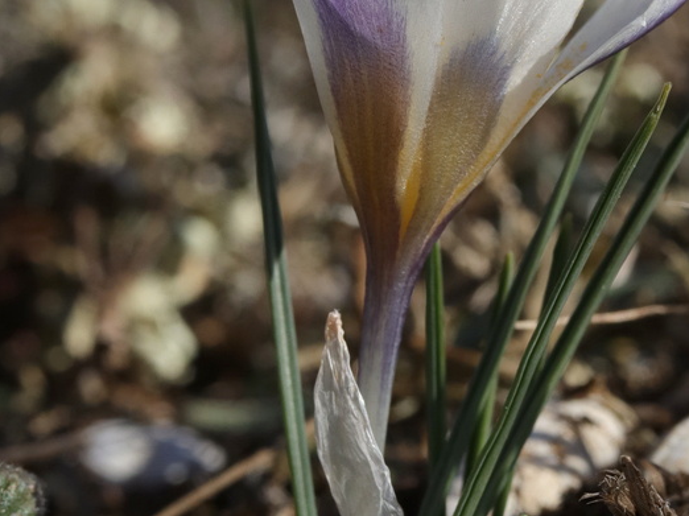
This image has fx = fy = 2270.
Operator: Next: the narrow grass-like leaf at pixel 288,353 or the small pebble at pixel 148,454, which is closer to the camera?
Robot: narrow grass-like leaf
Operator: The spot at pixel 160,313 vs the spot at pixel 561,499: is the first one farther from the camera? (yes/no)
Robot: Yes
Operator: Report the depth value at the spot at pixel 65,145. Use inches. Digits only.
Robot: 8.2
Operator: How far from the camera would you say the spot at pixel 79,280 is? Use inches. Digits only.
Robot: 8.1
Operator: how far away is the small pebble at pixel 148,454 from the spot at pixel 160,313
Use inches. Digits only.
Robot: 1.0
